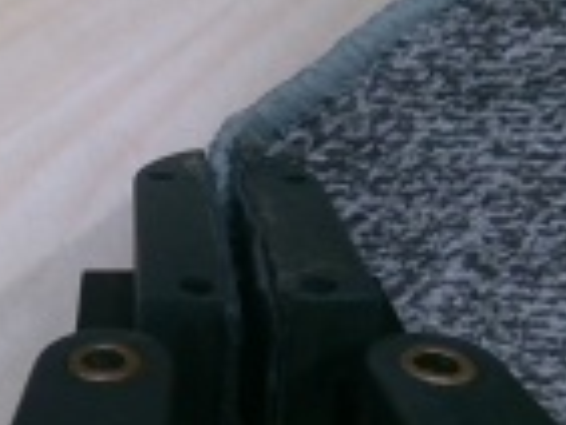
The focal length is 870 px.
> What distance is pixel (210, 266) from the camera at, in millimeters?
86
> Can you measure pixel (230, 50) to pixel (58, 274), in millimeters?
59
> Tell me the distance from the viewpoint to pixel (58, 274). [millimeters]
155
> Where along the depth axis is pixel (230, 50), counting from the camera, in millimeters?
180
